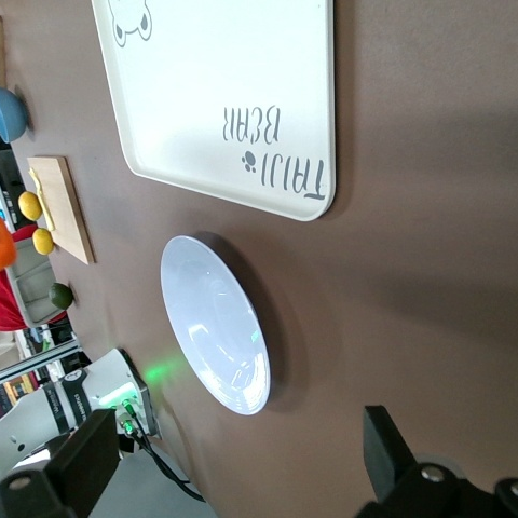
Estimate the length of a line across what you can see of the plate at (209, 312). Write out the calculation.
Real size ≈ 21.3 cm
Edge pixels: (176, 238), (255, 413)
Apparent size = √((255 − 176)² + (413 − 238)²) = 192 px
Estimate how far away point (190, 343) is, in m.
0.561
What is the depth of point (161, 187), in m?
0.544
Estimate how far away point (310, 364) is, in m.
0.405
